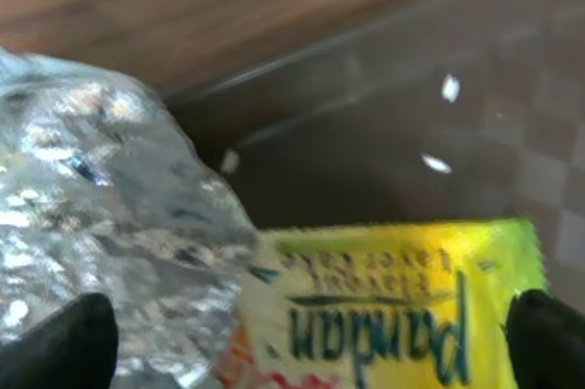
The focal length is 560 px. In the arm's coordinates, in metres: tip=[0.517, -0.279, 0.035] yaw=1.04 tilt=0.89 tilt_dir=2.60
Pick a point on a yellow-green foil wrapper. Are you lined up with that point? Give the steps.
Yellow-green foil wrapper: pixel (328, 331)
Going straight down, the gripper lands at: (308, 333)
Offset right in the picture ≈ 0.004 m
Offset up in the picture ≈ 0.000 m
Picture right, in the arm's axes = (cos(yaw), sin(yaw)) = (cos(1.04), sin(1.04)) = (0.506, 0.862)
Picture up, in the arm's axes = (-sin(yaw), cos(yaw)) = (-0.862, 0.506)
Move = offset right × picture right + offset up × picture up = 0.004 × (0.506, 0.862) + 0.000 × (-0.862, 0.506) = (0.002, 0.003) m
Goal = tip + move = (0.517, -0.279) + (0.002, 0.003) = (0.519, -0.276) m
Length of the move = √(0.002² + 0.003²) = 0.004 m
Lined up (within 0.02 m)? 0.004 < 0.02, so yes
